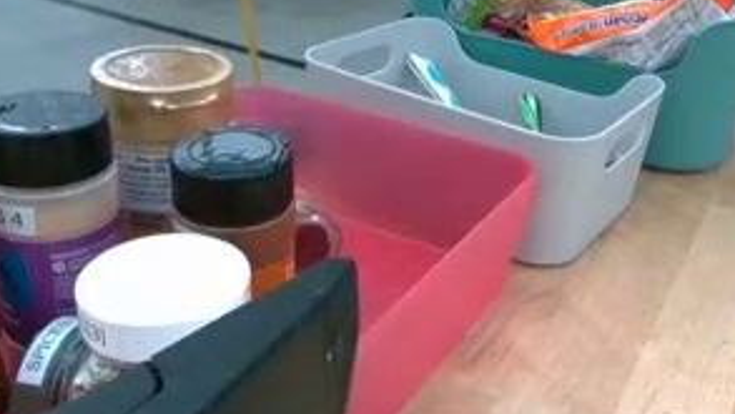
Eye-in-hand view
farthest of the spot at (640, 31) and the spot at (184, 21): The spot at (184, 21).
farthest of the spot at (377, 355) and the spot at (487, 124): The spot at (487, 124).
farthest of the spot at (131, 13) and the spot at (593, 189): The spot at (131, 13).
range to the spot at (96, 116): 12 in.
